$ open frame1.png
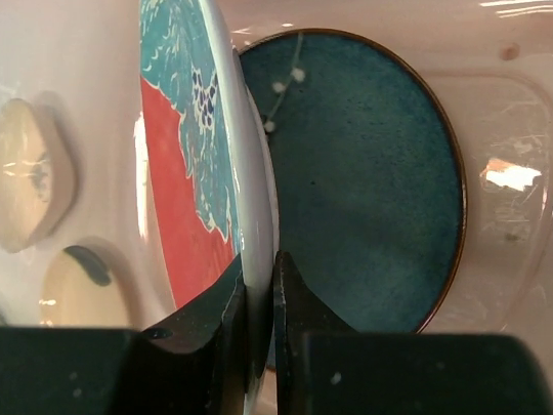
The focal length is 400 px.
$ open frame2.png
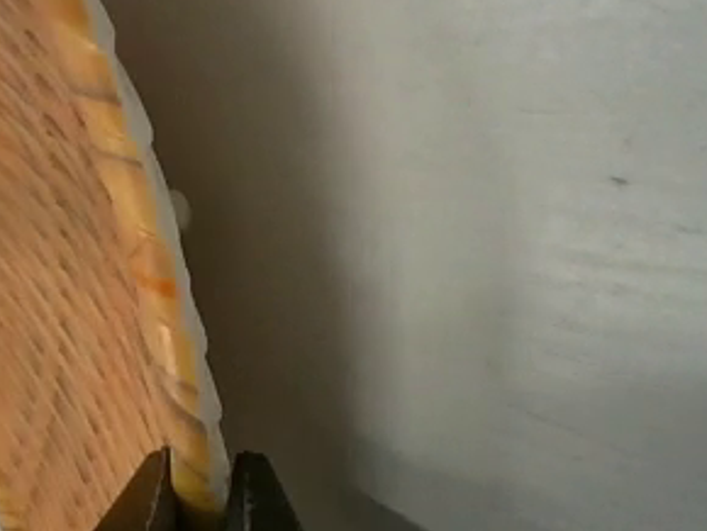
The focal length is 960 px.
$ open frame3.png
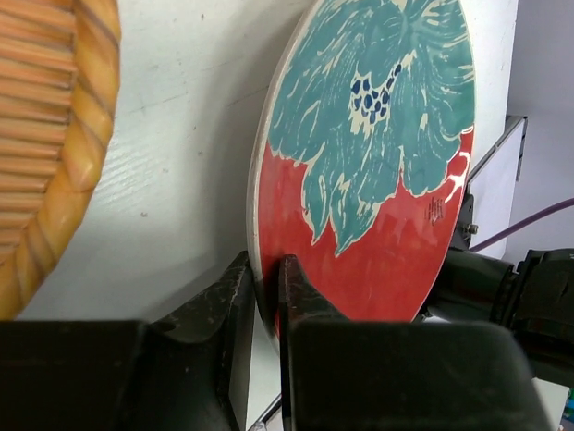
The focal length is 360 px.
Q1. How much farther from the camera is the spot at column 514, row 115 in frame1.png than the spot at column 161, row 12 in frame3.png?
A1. 3.7 inches

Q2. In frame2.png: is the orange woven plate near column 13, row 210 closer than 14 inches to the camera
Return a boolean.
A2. true

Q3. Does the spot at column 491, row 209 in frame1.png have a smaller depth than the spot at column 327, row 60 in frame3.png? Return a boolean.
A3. false

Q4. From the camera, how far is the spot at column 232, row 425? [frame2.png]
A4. 6.6 inches

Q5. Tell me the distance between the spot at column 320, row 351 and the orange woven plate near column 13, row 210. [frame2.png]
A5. 3.7 inches

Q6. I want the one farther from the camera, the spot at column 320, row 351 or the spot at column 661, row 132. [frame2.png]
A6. the spot at column 320, row 351

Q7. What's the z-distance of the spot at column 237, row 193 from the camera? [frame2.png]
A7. 6.0 inches

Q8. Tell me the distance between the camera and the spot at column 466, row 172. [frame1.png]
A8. 8.5 inches

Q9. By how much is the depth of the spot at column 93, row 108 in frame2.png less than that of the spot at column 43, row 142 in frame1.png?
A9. 11.7 inches

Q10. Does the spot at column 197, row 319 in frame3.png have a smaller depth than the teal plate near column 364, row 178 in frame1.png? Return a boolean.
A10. true

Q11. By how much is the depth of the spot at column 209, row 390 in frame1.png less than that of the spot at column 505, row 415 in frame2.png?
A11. 1.9 inches

